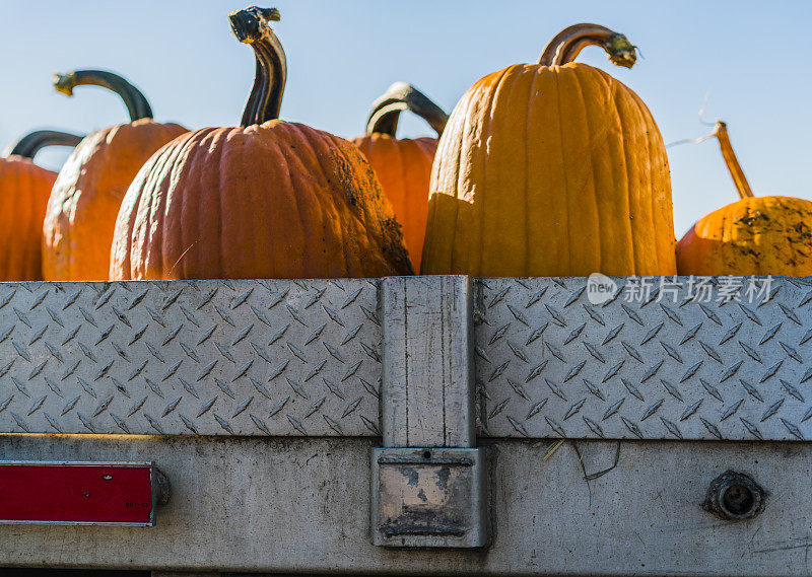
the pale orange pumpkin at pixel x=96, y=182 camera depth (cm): 141.4
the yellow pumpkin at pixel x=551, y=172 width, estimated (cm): 25.9
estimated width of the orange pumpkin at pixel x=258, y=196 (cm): 28.5
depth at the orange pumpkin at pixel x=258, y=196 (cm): 116.2
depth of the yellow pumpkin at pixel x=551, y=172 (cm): 117.3
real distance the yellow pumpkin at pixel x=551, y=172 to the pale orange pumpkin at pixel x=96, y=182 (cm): 59.8
